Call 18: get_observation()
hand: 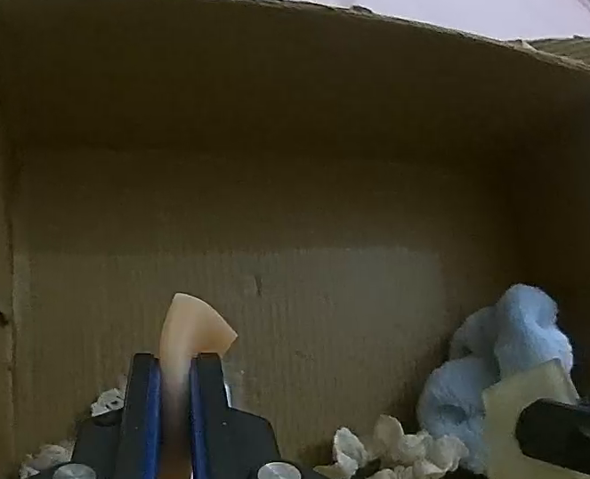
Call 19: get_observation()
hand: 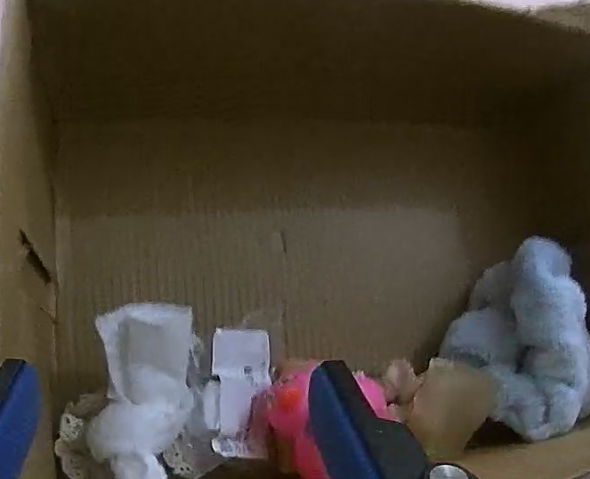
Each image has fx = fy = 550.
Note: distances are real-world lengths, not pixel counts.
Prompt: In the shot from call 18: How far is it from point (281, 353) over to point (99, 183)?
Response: Somewhere around 11 cm.

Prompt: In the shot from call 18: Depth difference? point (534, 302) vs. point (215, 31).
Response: Close to 6 cm.

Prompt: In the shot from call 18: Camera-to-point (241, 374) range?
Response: About 22 cm.

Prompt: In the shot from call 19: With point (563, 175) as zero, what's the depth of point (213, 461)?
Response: That's about -9 cm.

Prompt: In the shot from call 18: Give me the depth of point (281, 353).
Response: I'd estimate 23 cm.

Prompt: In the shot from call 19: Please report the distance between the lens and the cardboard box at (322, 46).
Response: Roughly 22 cm from the viewpoint.

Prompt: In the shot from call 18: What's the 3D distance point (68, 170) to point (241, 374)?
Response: Looks like 12 cm.

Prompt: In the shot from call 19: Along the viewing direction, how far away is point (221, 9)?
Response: Roughly 19 cm from the viewpoint.

